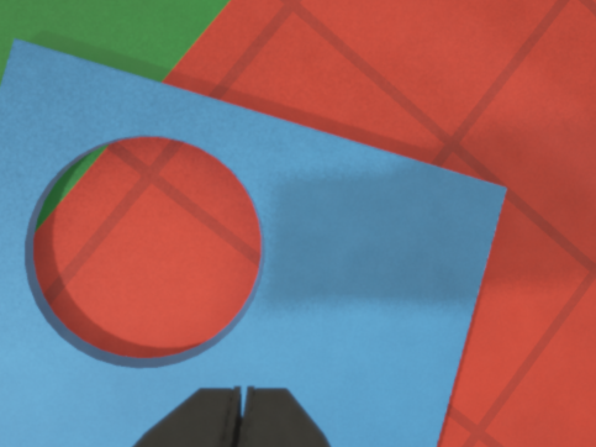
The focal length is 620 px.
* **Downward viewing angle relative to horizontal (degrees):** 79
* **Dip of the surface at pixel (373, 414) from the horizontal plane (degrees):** 0
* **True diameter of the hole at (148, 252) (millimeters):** 55
